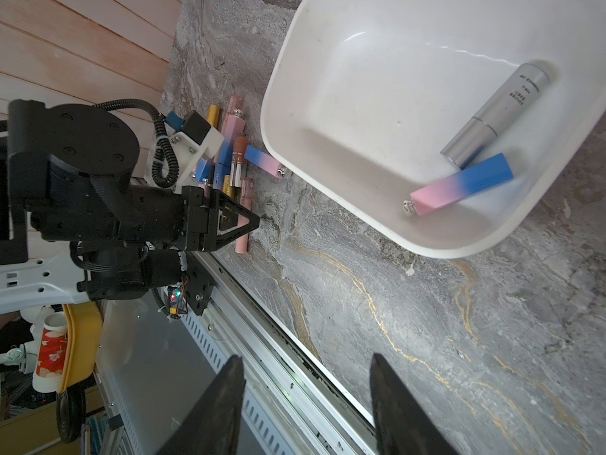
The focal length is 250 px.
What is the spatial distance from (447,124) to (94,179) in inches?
11.07

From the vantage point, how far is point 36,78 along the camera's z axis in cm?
48.5

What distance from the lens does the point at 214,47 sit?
45.0cm

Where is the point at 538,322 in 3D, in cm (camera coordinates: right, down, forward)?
(17.6, 6.6, 18.6)

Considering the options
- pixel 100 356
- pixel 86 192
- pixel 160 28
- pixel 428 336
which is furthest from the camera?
pixel 100 356

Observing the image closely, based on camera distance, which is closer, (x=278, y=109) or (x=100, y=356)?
(x=278, y=109)

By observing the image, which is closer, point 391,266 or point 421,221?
point 421,221

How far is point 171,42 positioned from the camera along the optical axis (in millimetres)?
592

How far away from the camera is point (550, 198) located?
18.2cm

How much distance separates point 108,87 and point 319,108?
0.52 m

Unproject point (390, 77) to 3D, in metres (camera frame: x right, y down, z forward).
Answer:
(0.089, -0.142, 0.254)

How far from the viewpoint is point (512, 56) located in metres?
0.19

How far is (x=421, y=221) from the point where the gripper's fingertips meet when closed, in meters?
0.18

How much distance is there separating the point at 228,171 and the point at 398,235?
296 mm

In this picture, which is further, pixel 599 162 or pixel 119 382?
pixel 119 382

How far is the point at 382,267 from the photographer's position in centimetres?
25.9

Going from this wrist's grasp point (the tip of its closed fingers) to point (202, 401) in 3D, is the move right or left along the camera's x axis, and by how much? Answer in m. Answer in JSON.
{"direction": "left", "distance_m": 0.031}

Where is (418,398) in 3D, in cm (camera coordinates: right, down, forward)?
(10.8, 14.8, 23.6)

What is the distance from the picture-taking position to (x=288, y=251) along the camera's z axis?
1.101 ft

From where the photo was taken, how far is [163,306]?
0.52 m

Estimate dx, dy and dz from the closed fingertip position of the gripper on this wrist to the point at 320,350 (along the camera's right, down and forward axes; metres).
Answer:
(0.017, 0.085, 0.206)

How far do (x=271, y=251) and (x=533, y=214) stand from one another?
277mm

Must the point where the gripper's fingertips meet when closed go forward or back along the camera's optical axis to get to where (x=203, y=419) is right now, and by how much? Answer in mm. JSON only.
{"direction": "back", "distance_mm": 29}

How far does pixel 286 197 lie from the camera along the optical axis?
34.0cm

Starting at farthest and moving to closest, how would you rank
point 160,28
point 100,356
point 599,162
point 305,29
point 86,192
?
point 100,356 → point 160,28 → point 305,29 → point 86,192 → point 599,162

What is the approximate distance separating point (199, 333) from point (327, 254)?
294mm

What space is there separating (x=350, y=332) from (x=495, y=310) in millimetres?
136
